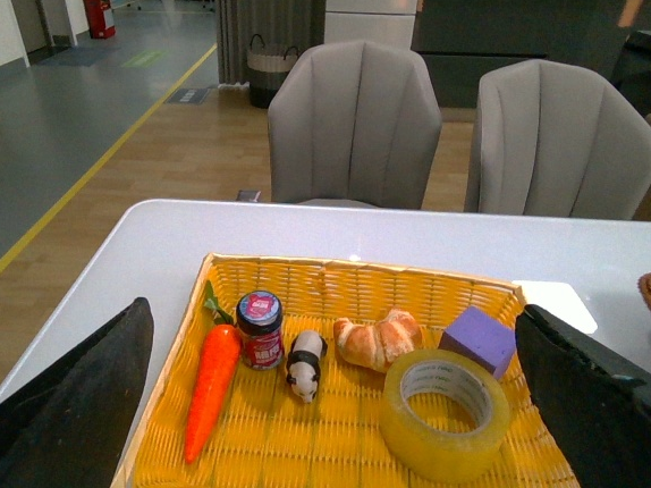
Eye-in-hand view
how far forward along the tool axis is the tape at <444, 456> relative to the finger tips
14.8 cm
how far to strafe and how far to raise or lower to aim at the tape at <444, 456>
right: 12.0 cm / down: 28.5 cm
For the yellow tray-basket at <275, 442>, what's the left/right correction for the gripper?
left: 2.1 cm
How much distance separates the camera from the yellow tray-basket at <275, 442>?
42.3 cm
Looking through the gripper camera, what's the vertical distance between the gripper's aim line and the yellow tray-basket at <275, 442>?
down: 32.1 cm
